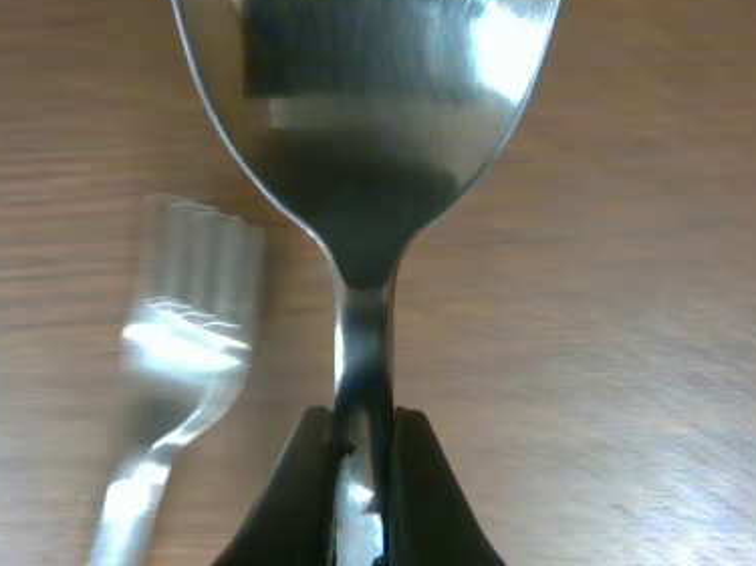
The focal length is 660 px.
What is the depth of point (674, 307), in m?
0.150
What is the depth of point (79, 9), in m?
0.160
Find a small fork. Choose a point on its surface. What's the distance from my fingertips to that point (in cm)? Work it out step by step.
Where the fingertips would meet: pixel (357, 440), depth ≈ 9.5 cm
Small fork: pixel (192, 317), depth ≈ 16.8 cm
Forward = object depth − fingertip depth = 16.8 − 9.5 = 7.3 cm
Right of the fingertips ≈ -4.2 cm
Down from the fingertips ≈ -0.5 cm
Straight-line distance = √(forward² + right² + down²) = √(7.3² + (-4.2)² + (-0.5)²) = 8.4 cm
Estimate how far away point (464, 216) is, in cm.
15.4
